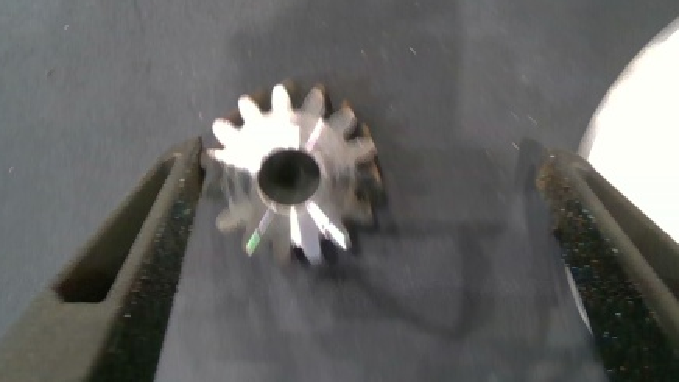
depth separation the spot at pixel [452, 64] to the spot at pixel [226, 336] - 22 millimeters
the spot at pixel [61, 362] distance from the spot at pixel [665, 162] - 148 millimeters
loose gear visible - Y
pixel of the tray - no tray visible
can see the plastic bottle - N
